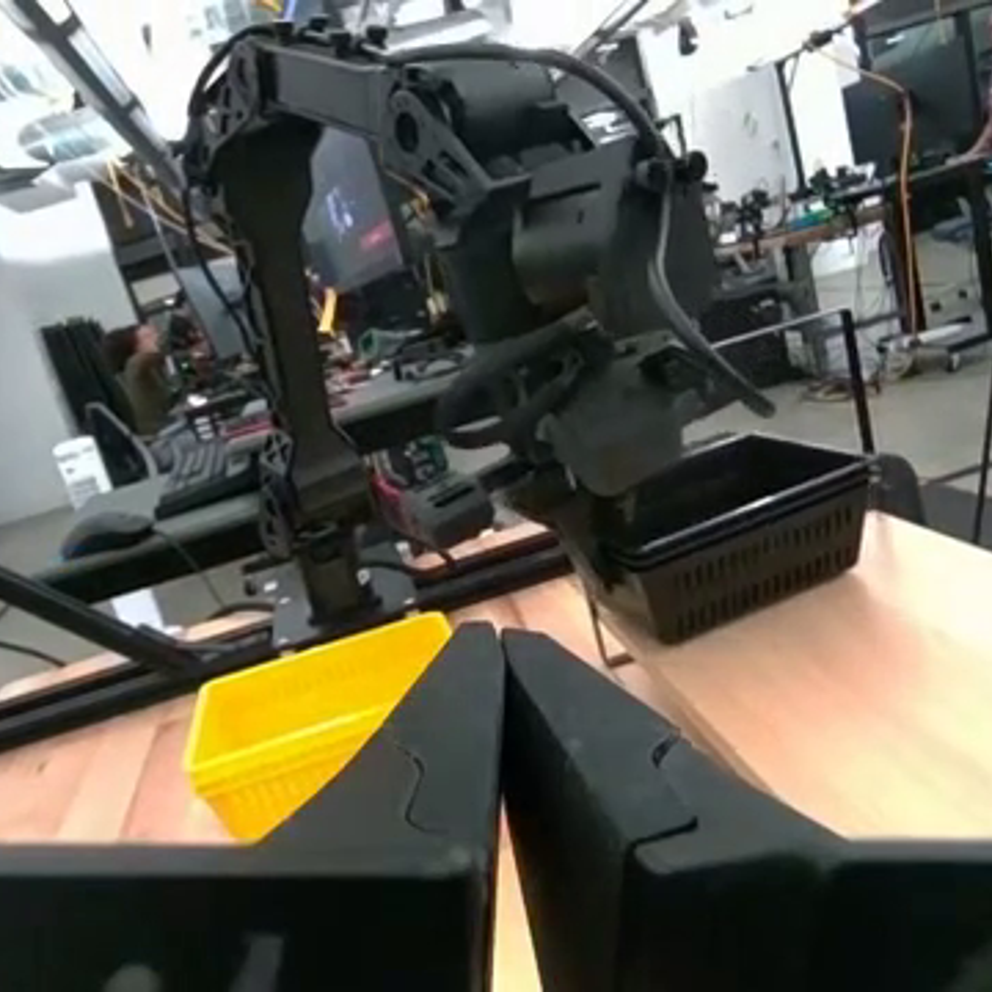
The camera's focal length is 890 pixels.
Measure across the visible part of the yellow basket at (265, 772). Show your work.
Physical size ≈ 15.2 cm
Edge pixels: (197, 793), (401, 620)
Size in pixels = sqrt((401 - 197)^2 + (793 - 620)^2) = 267 px
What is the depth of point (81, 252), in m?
4.659
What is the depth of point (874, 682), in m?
0.440
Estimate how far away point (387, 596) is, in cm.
75.7
